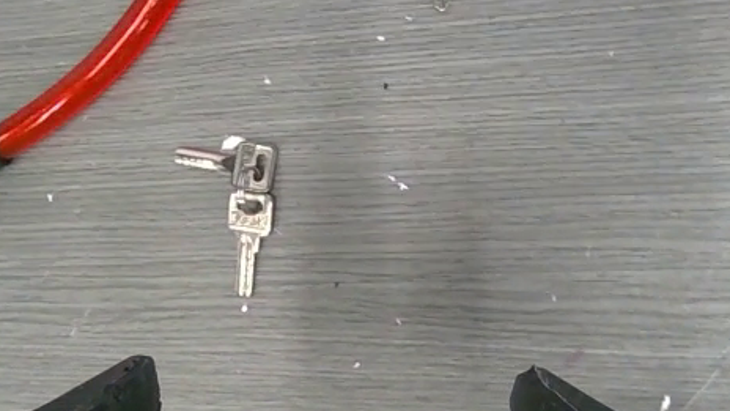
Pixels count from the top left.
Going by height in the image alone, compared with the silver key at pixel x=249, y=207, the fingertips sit lower.
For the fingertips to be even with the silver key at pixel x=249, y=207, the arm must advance 11 centimeters.
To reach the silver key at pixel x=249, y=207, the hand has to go left.
